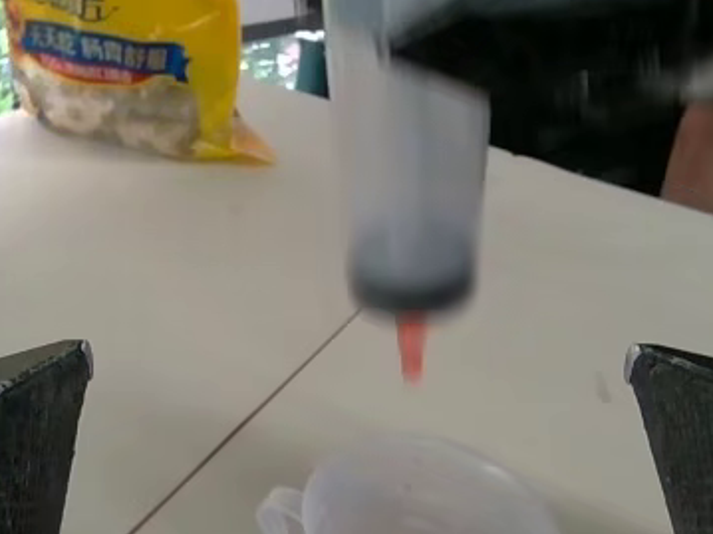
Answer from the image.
Measured from the camera, the point at column 267, row 143 sits behind the point at column 461, row 489 by 424 millimeters.
The camera sees the point at column 630, row 44 at a depth of 184 millimeters.
The point at column 435, row 167 is at a depth of 194 millimeters.
